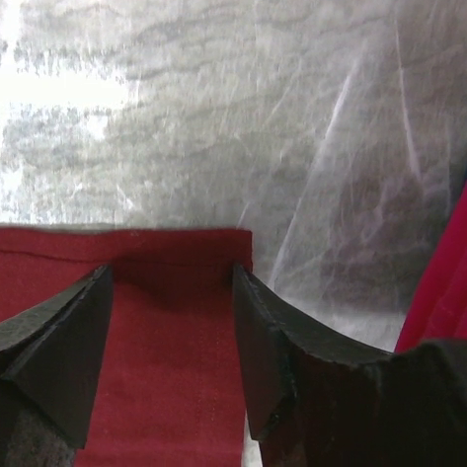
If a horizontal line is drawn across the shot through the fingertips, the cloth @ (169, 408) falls below it.
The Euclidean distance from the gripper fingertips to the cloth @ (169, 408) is 7 cm.
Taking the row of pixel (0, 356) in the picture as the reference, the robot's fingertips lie above it.
